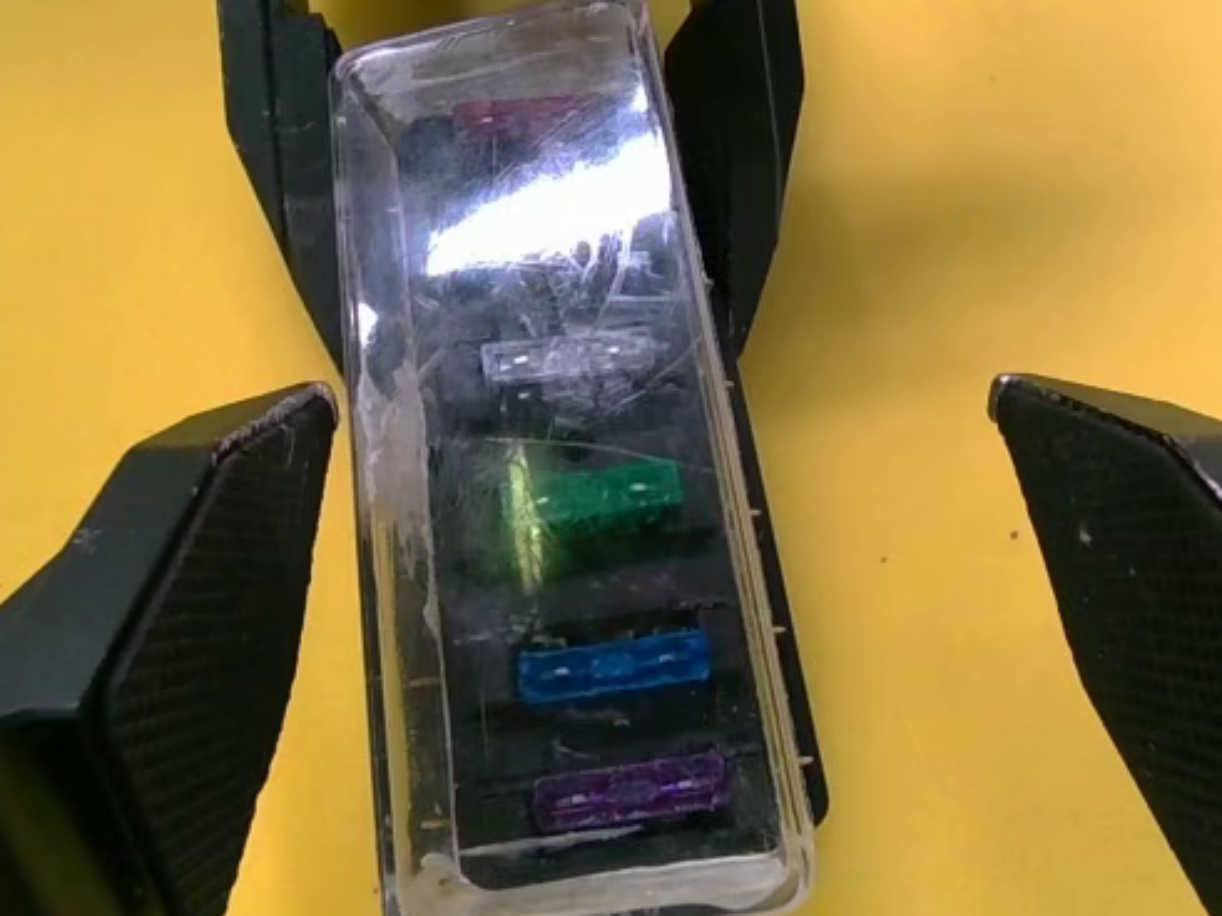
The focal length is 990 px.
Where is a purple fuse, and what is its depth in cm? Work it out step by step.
Position in the image: (688, 785)
Opposite edges: (532, 809), (727, 779)
Size in pixels = √((727 − 532)² + (809 − 779)²) = 197 px
Real size ≈ 2.0 cm
Depth = focal length × real size / size in pixels = 990 × 2.0 / 197 = 10.1 cm
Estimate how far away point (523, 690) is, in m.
0.101
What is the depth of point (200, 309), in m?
0.136
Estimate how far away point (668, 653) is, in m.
0.102
